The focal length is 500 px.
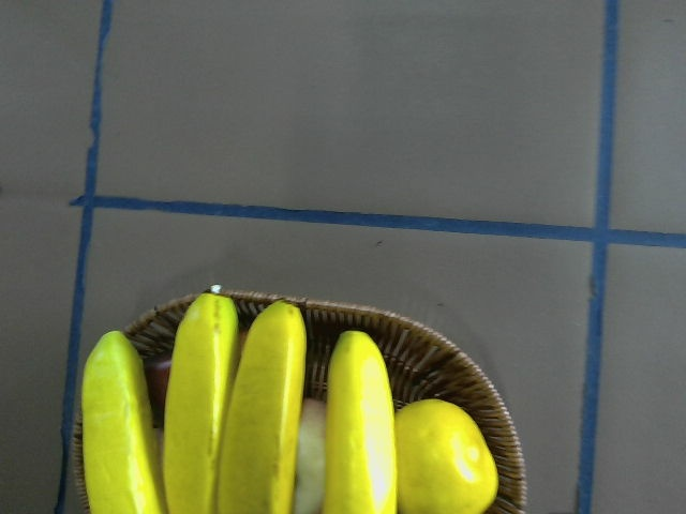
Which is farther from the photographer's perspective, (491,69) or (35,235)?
(35,235)

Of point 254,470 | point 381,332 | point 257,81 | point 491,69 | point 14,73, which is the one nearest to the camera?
point 254,470

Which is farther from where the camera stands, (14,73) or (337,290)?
(14,73)

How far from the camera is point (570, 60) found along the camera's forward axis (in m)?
0.366

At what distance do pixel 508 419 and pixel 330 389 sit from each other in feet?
0.384

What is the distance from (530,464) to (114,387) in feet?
0.955

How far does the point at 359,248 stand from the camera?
381 mm

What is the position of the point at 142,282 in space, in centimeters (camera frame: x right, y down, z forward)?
(-16.5, 2.2, 40.4)

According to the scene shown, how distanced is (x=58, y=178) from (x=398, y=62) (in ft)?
0.974

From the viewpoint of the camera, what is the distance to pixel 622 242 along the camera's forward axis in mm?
357

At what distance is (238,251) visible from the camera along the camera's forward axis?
0.394 metres

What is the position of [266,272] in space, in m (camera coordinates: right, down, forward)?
(-0.061, 0.014, 0.390)

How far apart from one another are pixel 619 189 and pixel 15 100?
0.495m

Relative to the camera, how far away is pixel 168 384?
302 millimetres

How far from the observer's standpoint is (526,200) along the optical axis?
366 mm

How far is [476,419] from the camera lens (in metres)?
0.335

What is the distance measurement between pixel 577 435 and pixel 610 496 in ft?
0.159

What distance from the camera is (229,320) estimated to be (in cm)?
31.5

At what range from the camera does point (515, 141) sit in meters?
0.369

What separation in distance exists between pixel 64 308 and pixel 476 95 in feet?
1.224

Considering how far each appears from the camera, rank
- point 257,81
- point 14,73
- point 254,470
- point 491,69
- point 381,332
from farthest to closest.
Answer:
1. point 14,73
2. point 257,81
3. point 491,69
4. point 381,332
5. point 254,470

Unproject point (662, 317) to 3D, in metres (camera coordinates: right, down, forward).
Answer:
(0.227, 0.044, 0.352)
